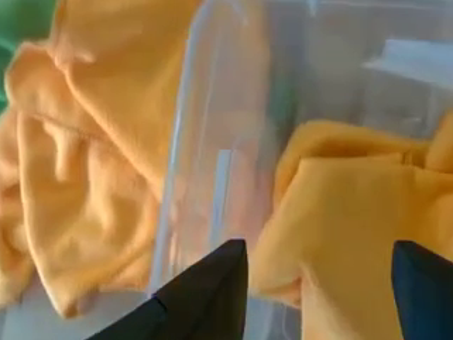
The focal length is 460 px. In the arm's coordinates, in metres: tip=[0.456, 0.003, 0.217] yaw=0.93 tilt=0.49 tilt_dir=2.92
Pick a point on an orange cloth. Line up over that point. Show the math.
Orange cloth: at (376, 188)
Spot straight below the gripper: (360, 245)
Offset right in the image ≈ 0.008 m
Offset up in the image ≈ 0.032 m
Image right, in the arm's axes = (cos(yaw), sin(yaw)) = (cos(0.93), sin(0.93)) = (0.598, 0.802)
Image up, in the arm's axes = (-sin(yaw), cos(yaw)) = (-0.802, 0.598)
Move = offset right × image right + offset up × image up = 0.008 × (0.598, 0.802) + 0.032 × (-0.802, 0.598) = (-0.021, 0.026) m
New position = tip + move = (0.456, 0.003) + (-0.021, 0.026) = (0.435, 0.029) m
Distance to move = √((-0.021)² + 0.026²) = 0.033 m
Lined up to begin with (within 0.02 m)? 0.033 ≥ 0.02, so no
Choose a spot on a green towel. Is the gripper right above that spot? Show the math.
Green towel: at (9, 20)
Spot straight below the gripper: (360, 245)
Offset right in the image ≈ -0.243 m
Offset up in the image ≈ 0.158 m
Image right, in the arm's axes = (cos(yaw), sin(yaw)) = (cos(0.93), sin(0.93)) = (0.598, 0.802)
Image up, in the arm's axes = (-sin(yaw), cos(yaw)) = (-0.802, 0.598)
Move = offset right × image right + offset up × image up = -0.243 × (0.598, 0.802) + 0.158 × (-0.802, 0.598) = (-0.272, -0.100) m
New position = tip + move = (0.456, 0.003) + (-0.272, -0.100) = (0.184, -0.097) m
Distance to move = √((-0.272)² + (-0.100)²) = 0.290 m
Lined up (within 0.02 m)? 0.290 ≥ 0.02, so no
